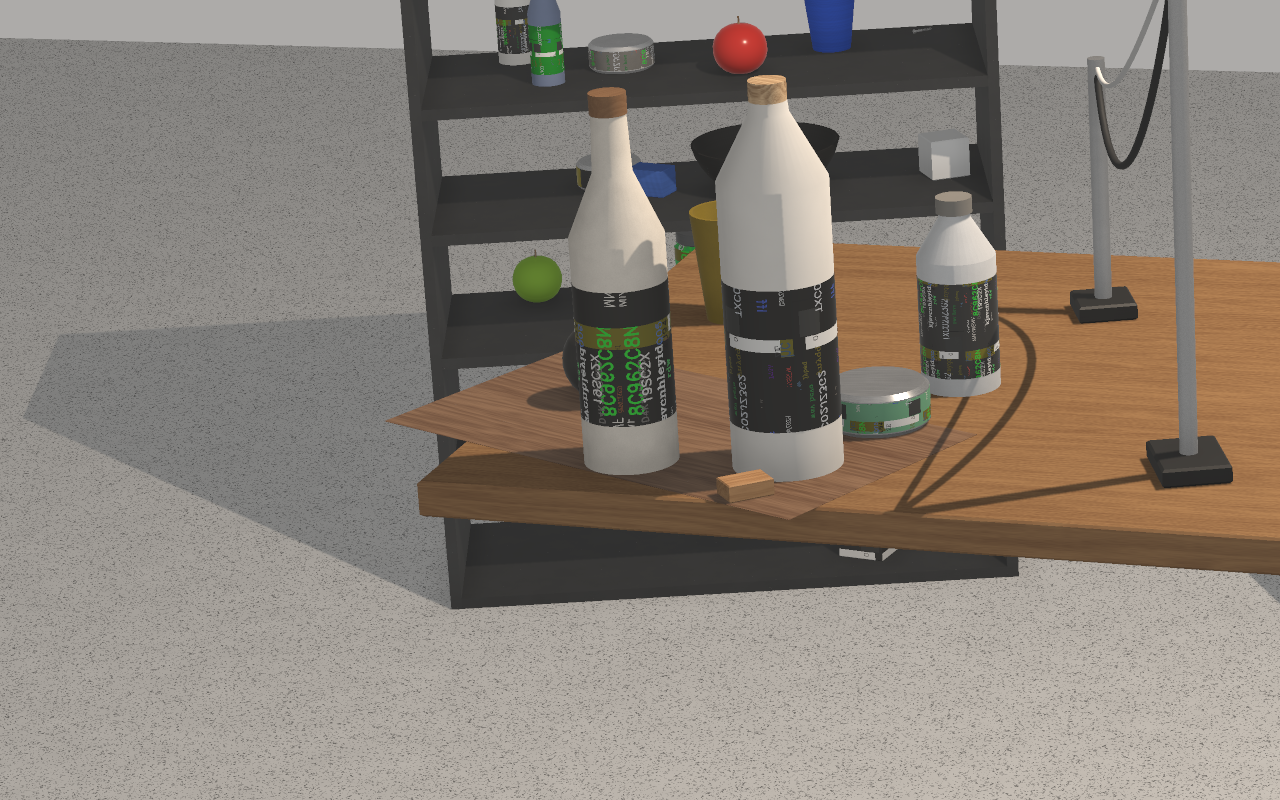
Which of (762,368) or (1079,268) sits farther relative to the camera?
(1079,268)

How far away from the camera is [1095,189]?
11.932ft

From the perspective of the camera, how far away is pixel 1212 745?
16.421 ft

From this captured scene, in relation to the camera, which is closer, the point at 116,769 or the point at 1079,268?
the point at 1079,268

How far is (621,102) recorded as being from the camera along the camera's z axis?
10.801 feet

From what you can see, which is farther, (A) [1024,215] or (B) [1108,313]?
(A) [1024,215]

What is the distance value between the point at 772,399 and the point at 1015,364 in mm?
336

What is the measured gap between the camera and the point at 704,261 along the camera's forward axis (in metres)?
3.702

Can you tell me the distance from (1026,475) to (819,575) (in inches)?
89.95

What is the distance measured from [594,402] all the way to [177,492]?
2.820 meters

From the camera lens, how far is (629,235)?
3302 millimetres

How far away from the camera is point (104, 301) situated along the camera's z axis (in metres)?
7.025

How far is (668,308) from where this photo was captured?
3346 mm

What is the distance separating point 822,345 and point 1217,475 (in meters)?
0.319

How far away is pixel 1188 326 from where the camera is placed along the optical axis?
10.635ft

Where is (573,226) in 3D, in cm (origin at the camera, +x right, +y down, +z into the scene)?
(-5.2, -13.5, 332.8)

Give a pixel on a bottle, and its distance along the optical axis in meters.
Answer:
[621, 308], 3.315 meters

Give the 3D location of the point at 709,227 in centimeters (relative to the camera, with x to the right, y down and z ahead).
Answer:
(6.0, -14.9, 368.2)
